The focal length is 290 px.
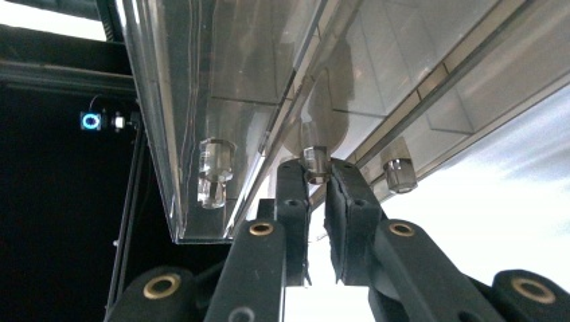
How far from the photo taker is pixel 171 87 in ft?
0.199

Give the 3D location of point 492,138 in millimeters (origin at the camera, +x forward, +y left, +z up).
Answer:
(94, -68, 8)

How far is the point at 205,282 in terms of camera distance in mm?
62

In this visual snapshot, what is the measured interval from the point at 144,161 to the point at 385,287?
1.177 metres

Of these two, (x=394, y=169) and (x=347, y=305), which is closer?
(x=394, y=169)

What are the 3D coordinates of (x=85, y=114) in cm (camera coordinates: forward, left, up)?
(109.8, 75.2, 18.0)

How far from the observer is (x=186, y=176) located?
3.81 inches

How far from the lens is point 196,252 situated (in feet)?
3.305

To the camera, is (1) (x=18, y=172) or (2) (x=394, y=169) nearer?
(2) (x=394, y=169)

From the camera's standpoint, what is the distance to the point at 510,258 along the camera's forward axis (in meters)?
0.088

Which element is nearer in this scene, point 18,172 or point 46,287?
point 46,287

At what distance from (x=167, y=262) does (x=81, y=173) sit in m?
0.429

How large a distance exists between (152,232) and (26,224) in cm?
35.8

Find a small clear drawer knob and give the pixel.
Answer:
[313,161]

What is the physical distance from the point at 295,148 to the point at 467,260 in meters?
0.074

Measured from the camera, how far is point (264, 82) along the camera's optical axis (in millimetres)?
61

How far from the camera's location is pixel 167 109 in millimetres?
66

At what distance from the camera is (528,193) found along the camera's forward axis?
83 millimetres
